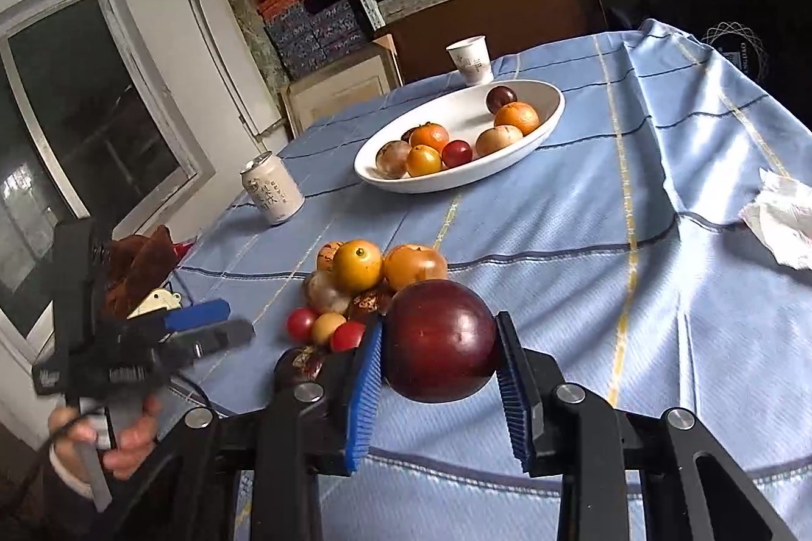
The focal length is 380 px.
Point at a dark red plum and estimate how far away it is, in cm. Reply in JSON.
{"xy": [440, 341], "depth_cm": 10.2}
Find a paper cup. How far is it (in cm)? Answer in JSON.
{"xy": [470, 60], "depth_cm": 63.4}
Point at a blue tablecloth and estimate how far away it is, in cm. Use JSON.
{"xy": [651, 300], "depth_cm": 17.9}
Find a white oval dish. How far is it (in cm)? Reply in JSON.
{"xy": [536, 142], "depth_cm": 34.9}
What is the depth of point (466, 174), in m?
0.344
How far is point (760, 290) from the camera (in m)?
0.157
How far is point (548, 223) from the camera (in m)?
0.284
